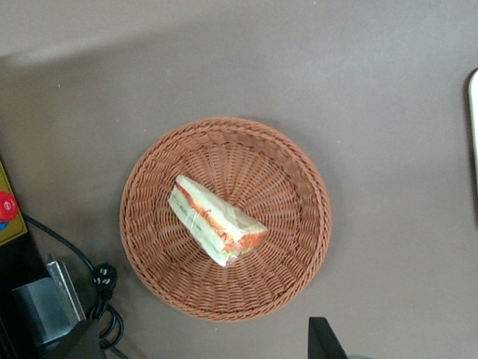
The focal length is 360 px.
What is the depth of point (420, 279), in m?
0.58
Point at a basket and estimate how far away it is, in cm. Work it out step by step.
Position in the image: (273, 274)
Edge pixels: (119, 219), (330, 219)
Size in pixels = 330 - 119 = 211 px
Actual size ≈ 29.3 cm
Distance from the camera = focal length × actual size / size in pixels = 360 × 29.3 / 211 = 50.0 cm
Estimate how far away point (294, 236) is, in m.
0.55
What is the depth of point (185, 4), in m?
0.51
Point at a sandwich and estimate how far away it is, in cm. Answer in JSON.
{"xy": [216, 220], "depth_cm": 45.4}
